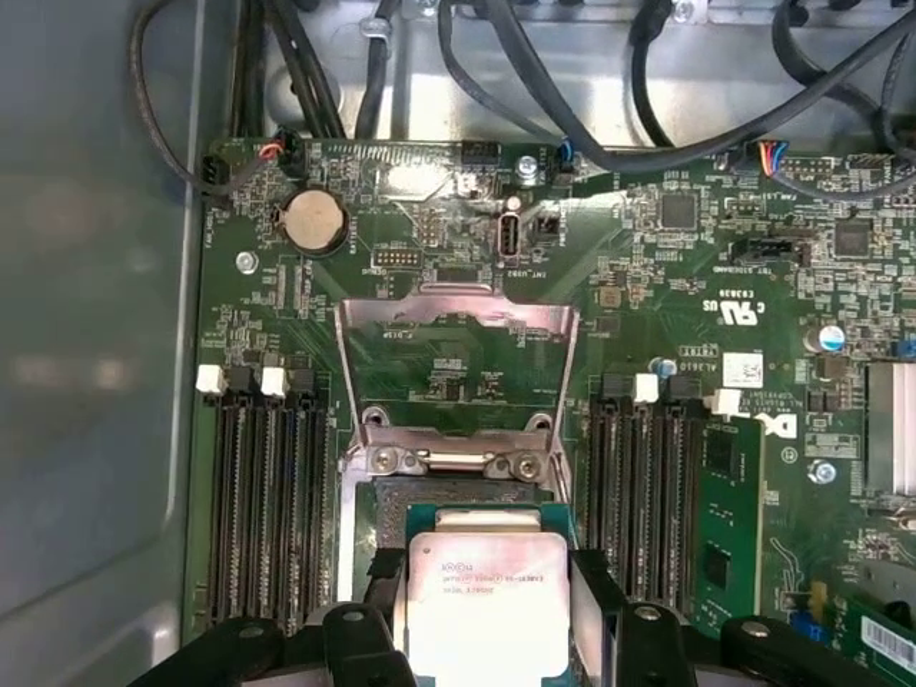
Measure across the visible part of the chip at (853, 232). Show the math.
Real size ≈ 1.3 cm
Opposite edges: (853, 218), (853, 256)
Size in the image = 256 - 218 = 38 px
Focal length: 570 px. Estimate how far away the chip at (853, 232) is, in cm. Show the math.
Depth = focal length × real size / size in the image = 570 × 1.3 / 38 = 19.5 cm
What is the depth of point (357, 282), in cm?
19.3
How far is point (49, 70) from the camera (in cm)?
12.6
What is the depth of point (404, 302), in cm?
19.0
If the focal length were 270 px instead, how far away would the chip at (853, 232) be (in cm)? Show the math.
Depth = focal length × real size / size in the image = 270 × 1.3 / 38 = 9.2 cm
